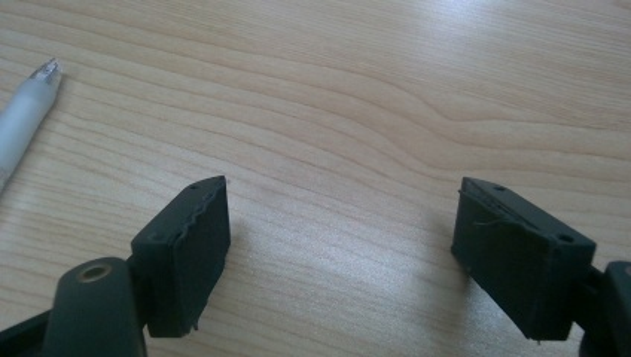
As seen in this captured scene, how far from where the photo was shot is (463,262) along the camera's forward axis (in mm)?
97

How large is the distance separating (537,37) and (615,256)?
10.5 centimetres

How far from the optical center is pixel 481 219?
7.7 centimetres

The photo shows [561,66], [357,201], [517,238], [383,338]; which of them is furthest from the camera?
[561,66]

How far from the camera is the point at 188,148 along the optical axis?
121 millimetres

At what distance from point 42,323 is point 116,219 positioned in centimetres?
5.7

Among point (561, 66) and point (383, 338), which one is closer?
point (383, 338)

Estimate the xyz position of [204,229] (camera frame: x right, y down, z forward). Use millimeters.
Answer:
(-25, 12, 73)

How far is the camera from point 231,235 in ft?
0.344

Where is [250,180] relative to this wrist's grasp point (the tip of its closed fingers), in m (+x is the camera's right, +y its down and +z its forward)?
(-0.032, -0.005, 0.002)

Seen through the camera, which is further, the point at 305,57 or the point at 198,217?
the point at 305,57

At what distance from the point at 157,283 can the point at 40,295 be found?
6.4 centimetres

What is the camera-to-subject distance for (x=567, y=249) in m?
0.058

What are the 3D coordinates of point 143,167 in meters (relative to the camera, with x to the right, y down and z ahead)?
(-0.062, -0.004, 0.117)

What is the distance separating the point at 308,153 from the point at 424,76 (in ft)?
0.210

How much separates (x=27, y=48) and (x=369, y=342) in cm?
19.1

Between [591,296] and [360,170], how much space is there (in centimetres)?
7.2

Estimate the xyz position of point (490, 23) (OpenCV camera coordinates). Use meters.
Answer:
(0.086, -0.076, 0.158)

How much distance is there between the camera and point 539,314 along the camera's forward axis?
2.45 inches

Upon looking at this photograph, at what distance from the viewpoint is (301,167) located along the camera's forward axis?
11.7cm

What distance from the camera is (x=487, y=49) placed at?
148mm

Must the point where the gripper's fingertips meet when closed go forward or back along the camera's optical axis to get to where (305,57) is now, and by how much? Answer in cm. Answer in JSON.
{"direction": "forward", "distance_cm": 3.3}

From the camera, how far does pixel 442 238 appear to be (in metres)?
0.104

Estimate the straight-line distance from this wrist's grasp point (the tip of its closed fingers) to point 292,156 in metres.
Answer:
0.023

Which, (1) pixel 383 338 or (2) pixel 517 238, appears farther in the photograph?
(1) pixel 383 338

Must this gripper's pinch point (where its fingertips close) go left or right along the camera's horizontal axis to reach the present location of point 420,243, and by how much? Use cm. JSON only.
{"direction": "right", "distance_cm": 2.5}

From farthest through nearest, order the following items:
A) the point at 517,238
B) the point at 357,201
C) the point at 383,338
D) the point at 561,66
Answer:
the point at 561,66, the point at 357,201, the point at 383,338, the point at 517,238
